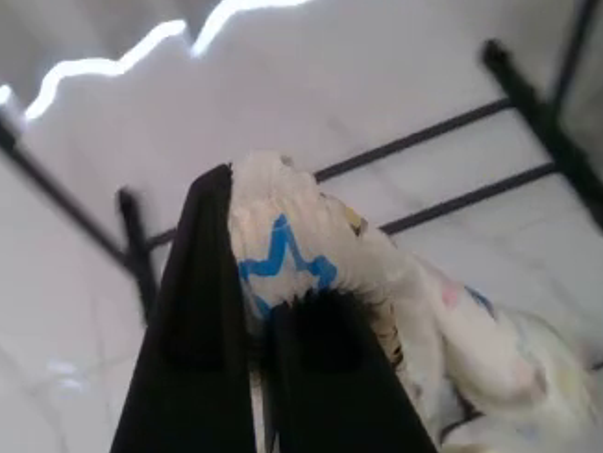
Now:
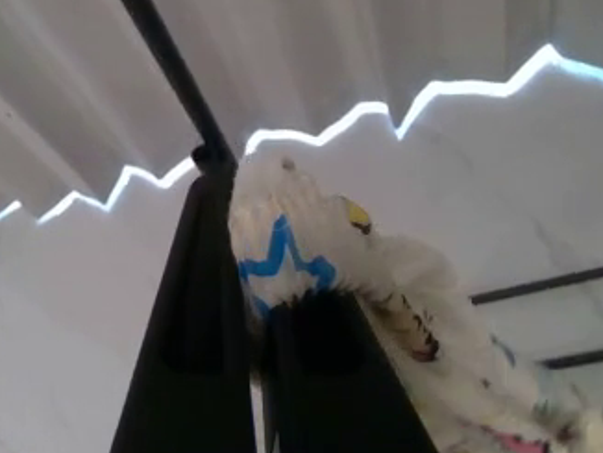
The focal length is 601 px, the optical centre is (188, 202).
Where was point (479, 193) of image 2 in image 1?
[276, 96]
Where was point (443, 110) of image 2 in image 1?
[240, 23]
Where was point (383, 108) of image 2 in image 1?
[182, 27]
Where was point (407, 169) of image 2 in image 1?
[206, 82]
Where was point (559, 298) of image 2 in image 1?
[352, 184]
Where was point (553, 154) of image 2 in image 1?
[342, 50]
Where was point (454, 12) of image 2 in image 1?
out of view
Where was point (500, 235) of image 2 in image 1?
[296, 133]
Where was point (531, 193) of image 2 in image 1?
[323, 89]
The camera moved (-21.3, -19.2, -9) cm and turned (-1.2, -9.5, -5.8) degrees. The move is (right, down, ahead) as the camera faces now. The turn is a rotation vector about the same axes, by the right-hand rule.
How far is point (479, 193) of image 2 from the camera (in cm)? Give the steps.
Same point in image 1: (276, 96)
Lens distortion: small
Without the rotation = (276, 96) rotated by (1.2, 9.5, 5.8) degrees = (393, 93)
Disparity in y = 93 − 193 = -100 px
Pixels from centre = 93 − 202 = -109 px
Depth = (focal length × move down − pixels from centre × move ahead) / disparity = (601 × (-19.2) − (-109) × (-9)) / (-100) = (-11539.2 − 981) / (-100) = -12520.2 / (-100) = 125.2 cm
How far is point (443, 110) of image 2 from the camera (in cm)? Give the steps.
Same point in image 1: (240, 23)
Lens distortion: small
Without the rotation = (240, 23) rotated by (1.2, 9.5, 5.8) degrees = (363, 15)
Disparity in y = 15 − 110 = -95 px
Pixels from centre = 15 − 202 = -187 px
Depth = (focal length × move down − pixels from centre × move ahead) / disparity = (601 × (-19.2) − (-187) × (-9)) / (-95) = (-11539.2 − 1683) / (-95) = -13222.2 / (-95) = 139.2 cm
